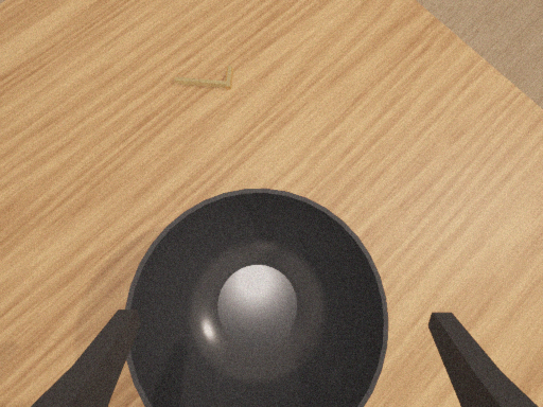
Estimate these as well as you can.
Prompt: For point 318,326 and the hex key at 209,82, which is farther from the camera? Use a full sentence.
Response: Of point 318,326 and the hex key at 209,82, the more distant from the viewpoint is the hex key at 209,82.

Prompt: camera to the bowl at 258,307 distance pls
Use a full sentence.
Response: The bowl at 258,307 sits 0.246 m from the camera.

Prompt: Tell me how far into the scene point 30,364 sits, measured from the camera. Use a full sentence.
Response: As far as I can tell, point 30,364 is 0.233 m from the camera.

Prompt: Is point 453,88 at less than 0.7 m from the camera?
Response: yes

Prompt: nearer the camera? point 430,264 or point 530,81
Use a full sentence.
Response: Between point 430,264 and point 530,81, the one closer to the camera is point 430,264.

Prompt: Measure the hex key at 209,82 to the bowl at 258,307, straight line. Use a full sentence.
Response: distance from the hex key at 209,82 to the bowl at 258,307 is roughly 0.196 m

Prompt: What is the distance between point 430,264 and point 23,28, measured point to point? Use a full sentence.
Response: The real-world distance between point 430,264 and point 23,28 is approximately 0.412 m.

